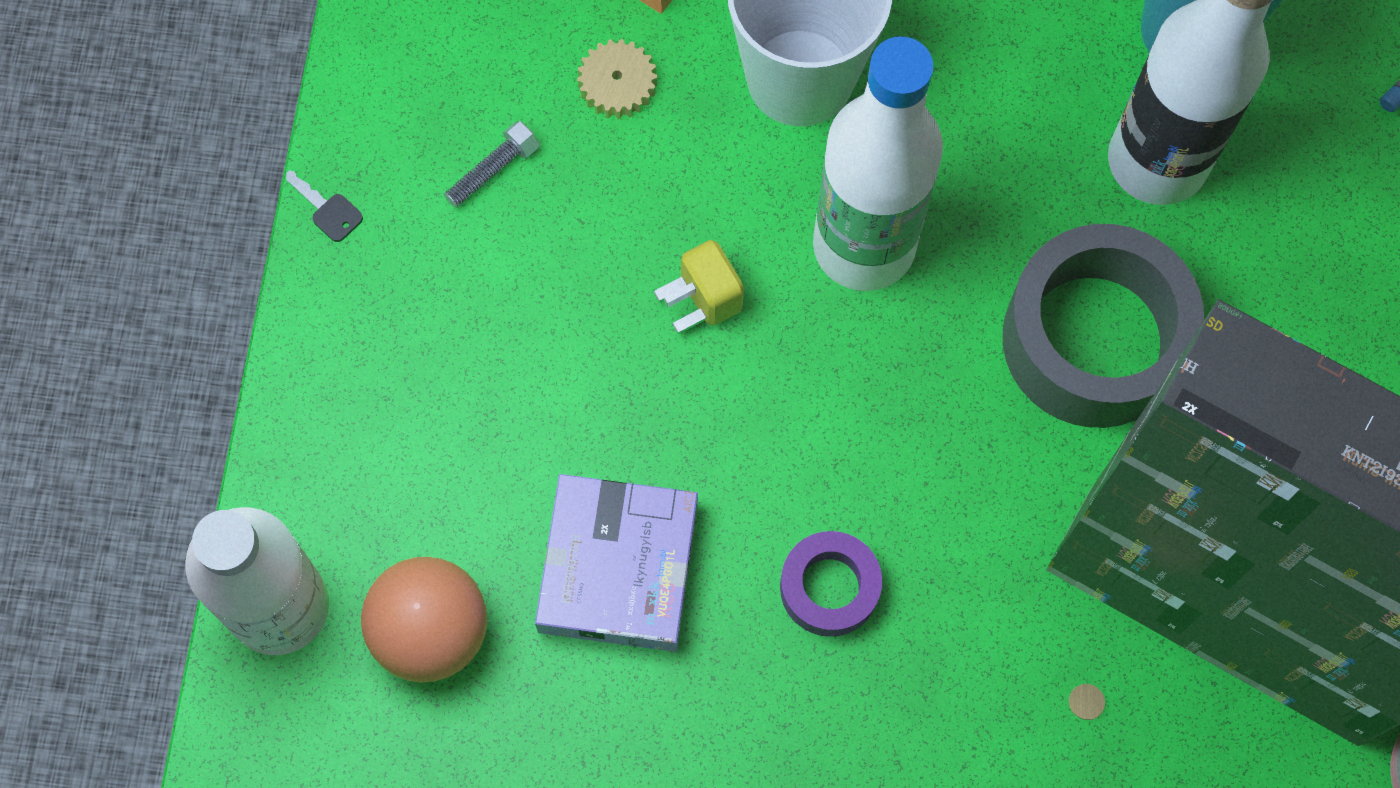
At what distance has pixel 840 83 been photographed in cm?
123.0

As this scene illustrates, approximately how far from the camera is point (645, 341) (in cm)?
125.2

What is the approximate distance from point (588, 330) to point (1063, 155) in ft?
0.98

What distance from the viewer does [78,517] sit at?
2.11 meters

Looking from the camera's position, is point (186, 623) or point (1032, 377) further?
point (186, 623)

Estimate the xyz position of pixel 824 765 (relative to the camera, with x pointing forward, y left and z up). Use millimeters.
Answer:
(1180, -67, -200)

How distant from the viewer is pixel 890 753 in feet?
3.88

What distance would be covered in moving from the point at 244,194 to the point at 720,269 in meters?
1.10

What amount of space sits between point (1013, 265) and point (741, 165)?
0.554ft

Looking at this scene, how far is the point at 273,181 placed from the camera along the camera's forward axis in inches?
87.29

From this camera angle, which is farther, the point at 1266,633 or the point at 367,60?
the point at 367,60

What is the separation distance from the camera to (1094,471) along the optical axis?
123.0cm

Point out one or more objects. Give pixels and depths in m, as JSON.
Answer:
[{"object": "bottle", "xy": [879, 172], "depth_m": 1.116}]

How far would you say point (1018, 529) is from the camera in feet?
4.00

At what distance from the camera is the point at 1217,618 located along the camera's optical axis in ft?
3.69

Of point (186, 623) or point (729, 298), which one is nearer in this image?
point (729, 298)

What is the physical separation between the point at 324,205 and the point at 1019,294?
0.40 metres

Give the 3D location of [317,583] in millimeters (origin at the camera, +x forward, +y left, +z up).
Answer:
(1168, 204, -101)
